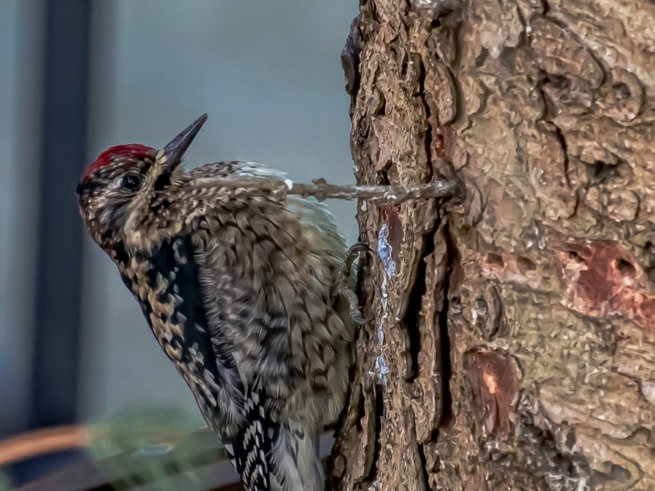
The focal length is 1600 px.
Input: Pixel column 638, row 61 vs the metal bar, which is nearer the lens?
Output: pixel column 638, row 61
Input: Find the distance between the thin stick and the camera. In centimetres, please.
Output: 47.6
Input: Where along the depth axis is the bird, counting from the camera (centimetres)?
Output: 65.6
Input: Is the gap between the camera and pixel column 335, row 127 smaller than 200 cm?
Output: yes
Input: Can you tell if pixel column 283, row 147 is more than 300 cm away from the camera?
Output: no
